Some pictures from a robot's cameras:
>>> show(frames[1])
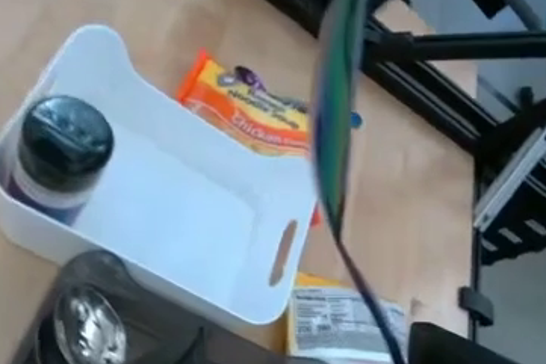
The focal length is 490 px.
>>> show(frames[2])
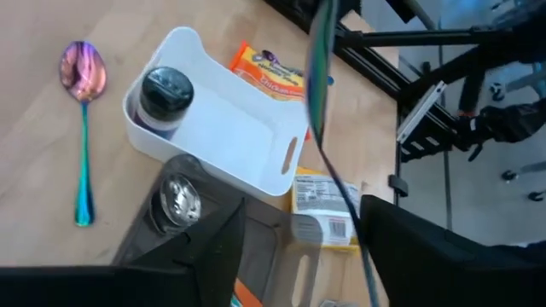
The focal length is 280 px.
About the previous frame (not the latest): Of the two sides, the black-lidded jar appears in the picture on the left.
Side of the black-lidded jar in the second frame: left.
